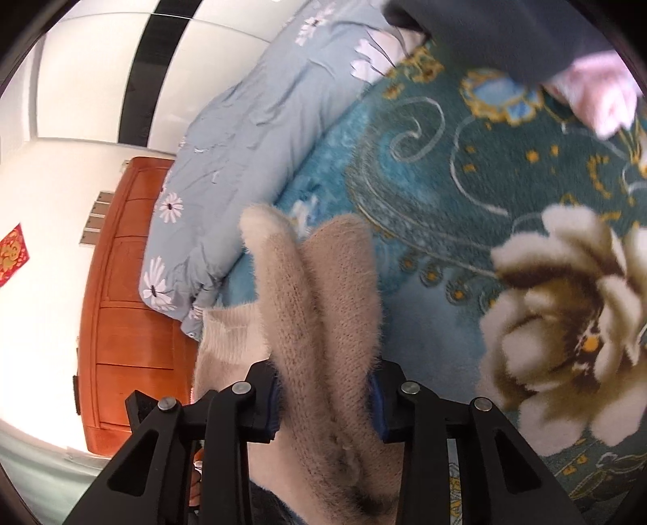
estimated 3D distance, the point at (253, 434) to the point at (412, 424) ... 5 centimeters
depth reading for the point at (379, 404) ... 8 centimeters
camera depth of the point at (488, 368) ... 13 centimeters
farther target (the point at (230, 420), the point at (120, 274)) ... The point at (120, 274)
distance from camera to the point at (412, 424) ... 6 centimeters
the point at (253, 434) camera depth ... 7 centimeters
